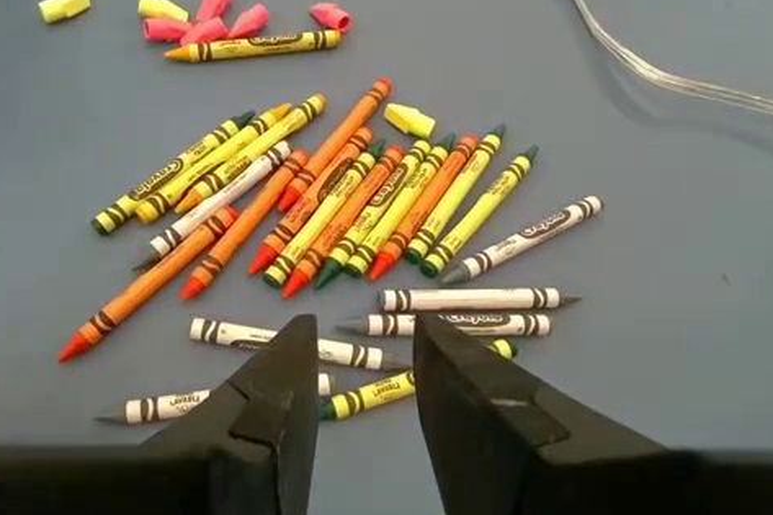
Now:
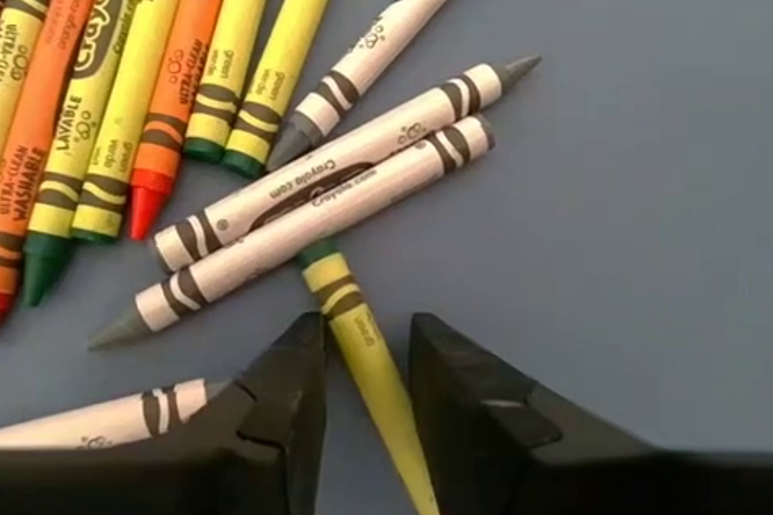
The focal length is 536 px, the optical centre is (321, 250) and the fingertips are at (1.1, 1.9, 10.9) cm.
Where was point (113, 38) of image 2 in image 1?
[391, 196]
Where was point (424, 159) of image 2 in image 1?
[514, 321]
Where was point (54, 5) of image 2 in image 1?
[371, 175]
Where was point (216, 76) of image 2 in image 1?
[430, 227]
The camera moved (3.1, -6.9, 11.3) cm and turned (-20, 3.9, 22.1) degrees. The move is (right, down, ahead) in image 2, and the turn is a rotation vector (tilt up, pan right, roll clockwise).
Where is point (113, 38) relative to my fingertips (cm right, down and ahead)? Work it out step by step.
Match in image 1: (391, 196)
Lens distortion: small
Without the rotation = (391, 196) rotated by (20, -3.9, -22.1) degrees = (294, -21)
Shift in x = 294 − 113 = 181 px
Pixels from centre = 294 − 321 = -27 px
Depth = (focal length × move right − pixels from centre × move ahead) / shift = (536 × 3.1 − (-27) × 11.3) / 181 = (1661.6 − (-305.1)) / 181 = 1966.7 / 181 = 10.9 cm
Right of the camera = (x − centre x) × depth / focal length = (113 − 321) × 10.9 / 536 = -4.2 cm
Down from the camera = (y − centre y) × depth / focal length = (38 − 250) × 10.9 / 536 = -4.3 cm
From the fingertips = (right, down, depth) − fingertips = (-4.2, -4.3, 10.9) − (1.1, 1.9, 10.9) = (-5.3, -6.2, 0.0) cm
If I closed now, would that point be between the fingertips? no
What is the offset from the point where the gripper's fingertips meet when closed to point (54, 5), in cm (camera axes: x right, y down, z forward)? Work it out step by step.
Match in image 1: (371, 175)
Lens distortion: small
Without the rotation = (371, 175) rotated by (20, -3.9, -22.1) degrees = (264, -38)
Shift in x = 264 − 54 = 210 px
Pixels from centre = 264 − 321 = -57 px
Depth = (focal length × move right − pixels from centre × move ahead) / shift = (536 × 3.1 − (-57) × 11.3) / 210 = (1661.6 − (-644.1)) / 210 = 2305.7 / 210 = 11.0 cm
Right of the camera = (x − centre x) × depth / focal length = (54 − 321) × 11.0 / 536 = -5.5 cm
Down from the camera = (y − centre y) × depth / focal length = (5 − 250) × 11.0 / 536 = -5.0 cm
From the fingertips = (right, down, depth) − fingertips = (-5.5, -5.0, 11.0) − (1.1, 1.9, 10.9) = (-6.6, -6.9, 0.1) cm
If I closed now, would that point be between the fingertips? no
